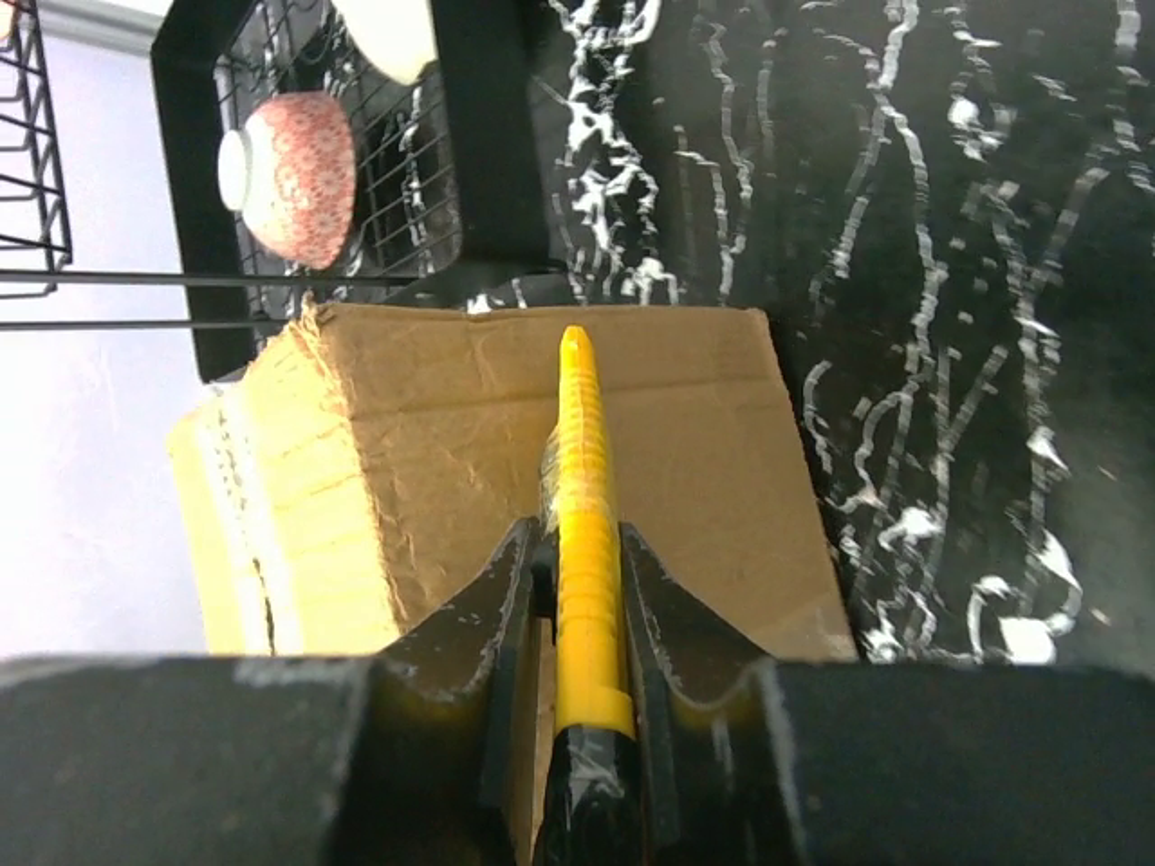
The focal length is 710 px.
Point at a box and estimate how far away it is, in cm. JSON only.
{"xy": [358, 477], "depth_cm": 15.3}
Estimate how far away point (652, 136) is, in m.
0.30
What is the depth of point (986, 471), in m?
0.22
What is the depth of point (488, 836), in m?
0.07
